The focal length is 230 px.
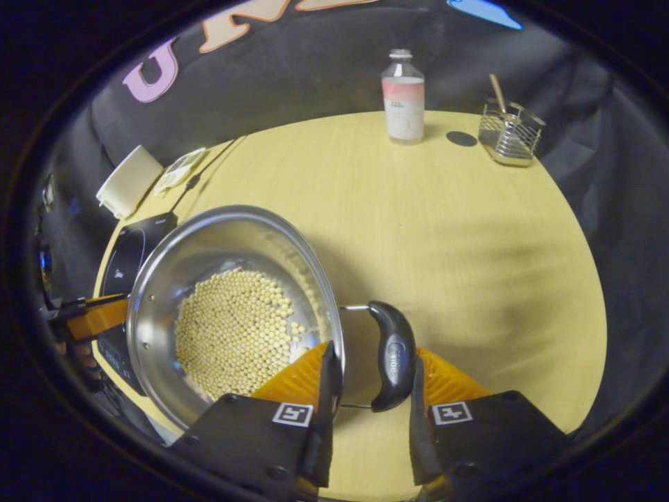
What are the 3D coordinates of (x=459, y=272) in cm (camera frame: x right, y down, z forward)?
(12.2, 2.4, 19.3)

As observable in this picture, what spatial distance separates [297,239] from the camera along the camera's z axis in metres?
0.157

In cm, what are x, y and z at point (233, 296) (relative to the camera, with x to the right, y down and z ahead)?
(-11.2, 5.5, 22.3)

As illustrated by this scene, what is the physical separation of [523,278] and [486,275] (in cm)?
4.6

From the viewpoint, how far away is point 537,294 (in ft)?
0.510

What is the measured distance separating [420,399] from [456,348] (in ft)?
0.381

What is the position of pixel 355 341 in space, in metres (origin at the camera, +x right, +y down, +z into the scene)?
(0.017, 0.092, 0.184)

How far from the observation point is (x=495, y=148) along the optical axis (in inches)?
9.42

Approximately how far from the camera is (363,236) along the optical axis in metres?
0.240

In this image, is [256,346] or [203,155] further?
[203,155]

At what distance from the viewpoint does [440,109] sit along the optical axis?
361 millimetres

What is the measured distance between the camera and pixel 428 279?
0.199m

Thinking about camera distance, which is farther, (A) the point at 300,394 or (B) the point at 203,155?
(B) the point at 203,155

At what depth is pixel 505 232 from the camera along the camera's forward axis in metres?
0.200

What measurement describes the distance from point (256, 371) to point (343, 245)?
6.84 inches

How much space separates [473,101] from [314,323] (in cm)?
55.8

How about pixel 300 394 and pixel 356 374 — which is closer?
pixel 300 394

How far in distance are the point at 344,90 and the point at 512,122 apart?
33.1cm

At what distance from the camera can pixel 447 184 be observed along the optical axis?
0.828 ft

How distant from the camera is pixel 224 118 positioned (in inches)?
16.36

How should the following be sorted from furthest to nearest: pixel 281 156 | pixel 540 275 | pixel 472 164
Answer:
1. pixel 281 156
2. pixel 472 164
3. pixel 540 275

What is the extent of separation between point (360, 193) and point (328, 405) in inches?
10.09

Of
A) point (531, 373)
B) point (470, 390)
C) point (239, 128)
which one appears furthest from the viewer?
point (239, 128)
